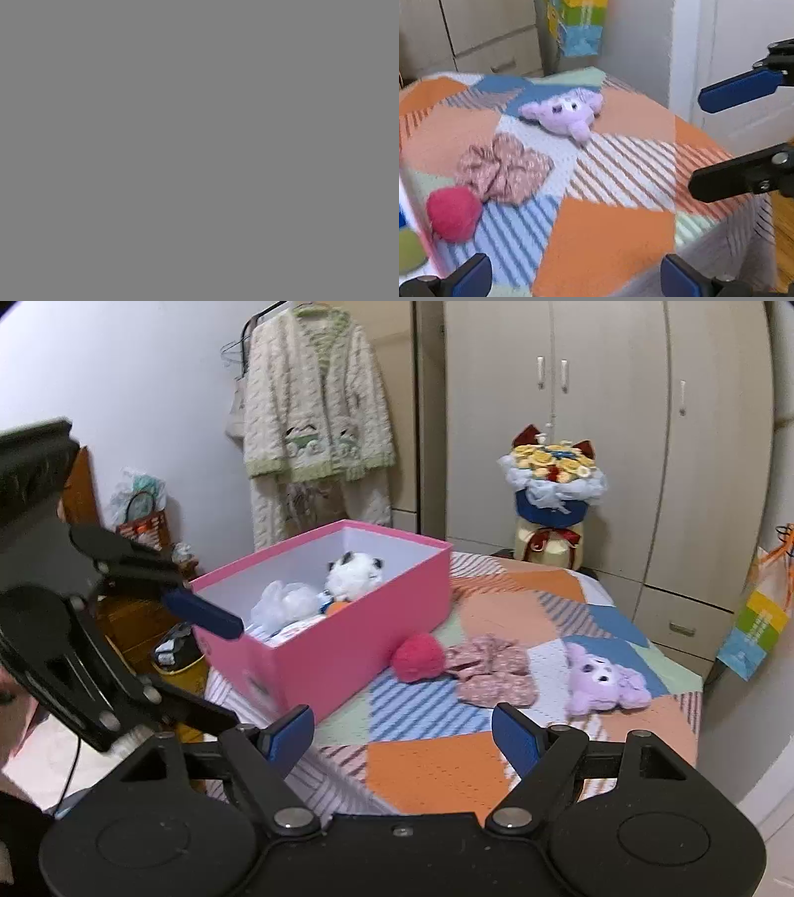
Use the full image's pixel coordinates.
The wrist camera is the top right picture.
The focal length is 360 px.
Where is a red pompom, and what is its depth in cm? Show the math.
Position in the image: (453, 214)
Opposite edges: (449, 186), (462, 242)
Span in the image = √((462 - 449)² + (242 - 186)²) = 57 px
True span ≈ 5.8 cm
Depth = focal length · true span / span in the image = 360 · 5.8 / 57 = 36.6 cm
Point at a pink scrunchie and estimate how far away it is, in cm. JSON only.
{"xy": [503, 168], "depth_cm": 39.1}
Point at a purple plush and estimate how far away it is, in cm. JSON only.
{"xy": [563, 115], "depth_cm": 45.1}
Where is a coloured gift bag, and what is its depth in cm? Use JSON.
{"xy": [575, 14], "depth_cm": 85.2}
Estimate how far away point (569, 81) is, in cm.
59.5
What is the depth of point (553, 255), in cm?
33.5
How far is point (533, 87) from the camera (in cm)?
56.0
